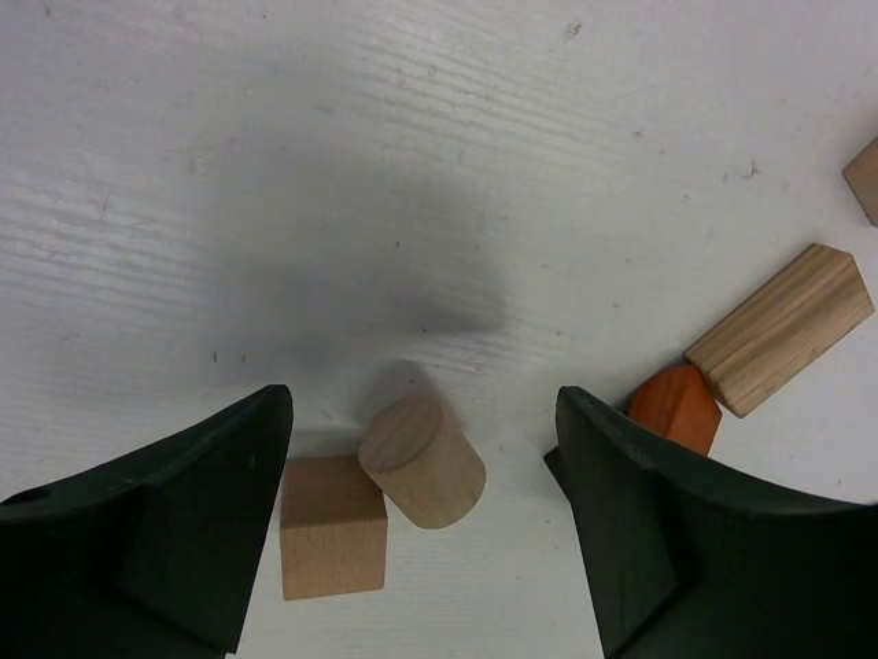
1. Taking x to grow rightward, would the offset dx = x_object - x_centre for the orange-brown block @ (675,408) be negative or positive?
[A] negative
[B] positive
[B]
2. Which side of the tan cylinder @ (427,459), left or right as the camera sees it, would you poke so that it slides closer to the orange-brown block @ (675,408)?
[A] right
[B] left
[B]
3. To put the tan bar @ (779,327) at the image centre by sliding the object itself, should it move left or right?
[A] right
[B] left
[B]
